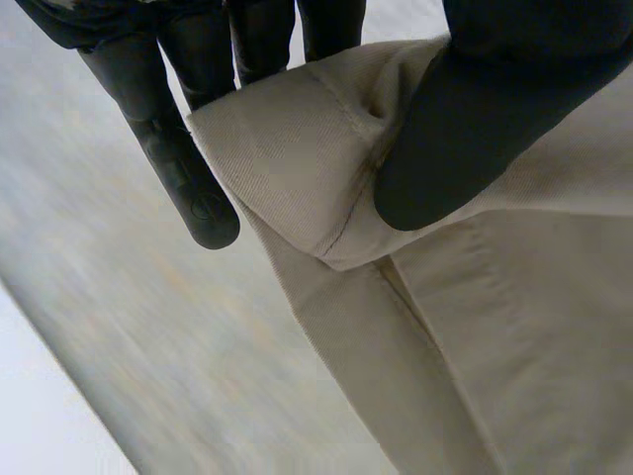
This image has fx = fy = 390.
Measured from the camera, pixel (x=186, y=265) is 61.7 cm away.
Measured from the camera, pixel (x=85, y=241) is 62.6 cm away.
Measured from the camera, pixel (x=268, y=321) is 58.9 cm away.
Measured from the camera, pixel (x=94, y=250) is 62.5 cm away.
Measured from the camera, pixel (x=123, y=292) is 61.5 cm away.
Measured from the camera, pixel (x=93, y=128) is 64.2 cm away.
Straight-line distance, pixel (x=119, y=369) to pixel (x=268, y=321): 24.8 cm.
